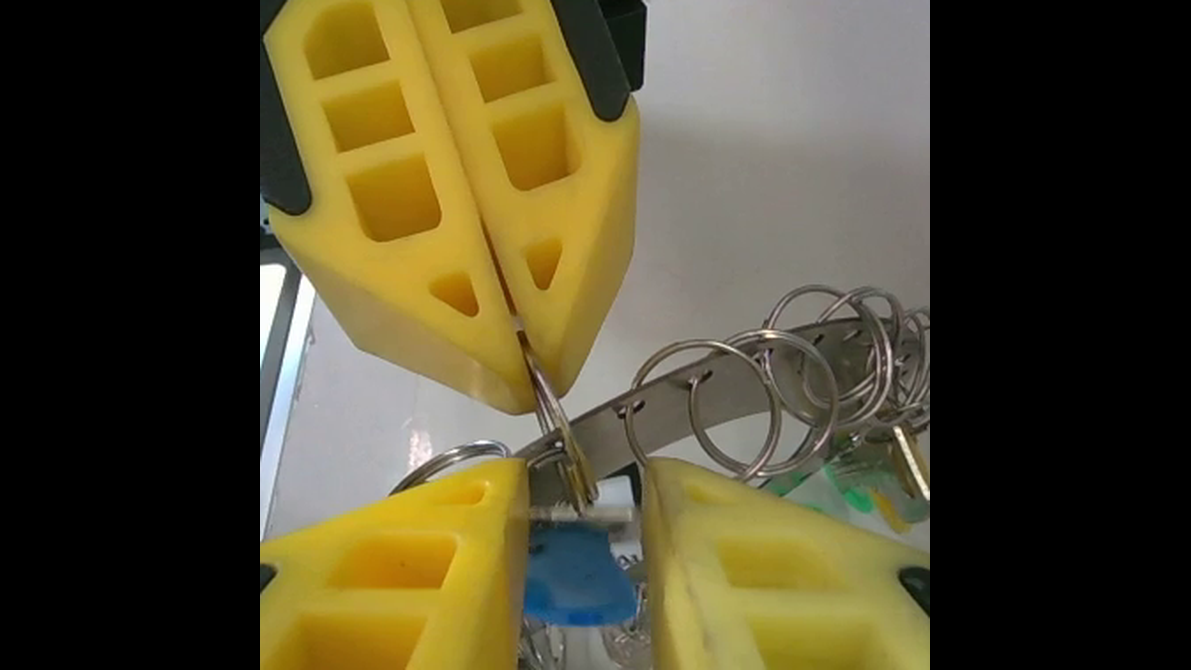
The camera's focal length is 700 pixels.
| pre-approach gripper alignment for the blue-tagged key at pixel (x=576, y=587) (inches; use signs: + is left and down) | (+0.0, +1.0) |
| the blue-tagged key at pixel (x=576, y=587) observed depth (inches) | 4.3 |
